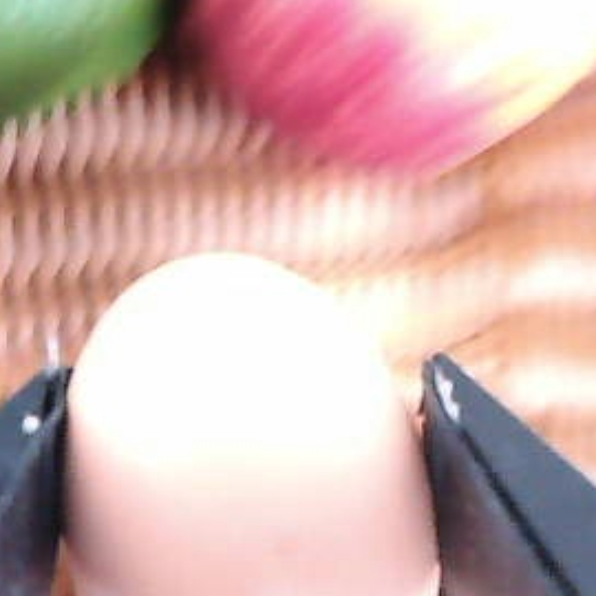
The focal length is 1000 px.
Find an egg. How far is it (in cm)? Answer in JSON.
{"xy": [254, 546], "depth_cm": 10.0}
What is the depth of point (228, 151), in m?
0.218
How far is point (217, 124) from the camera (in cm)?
21.8
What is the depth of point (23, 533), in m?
0.099
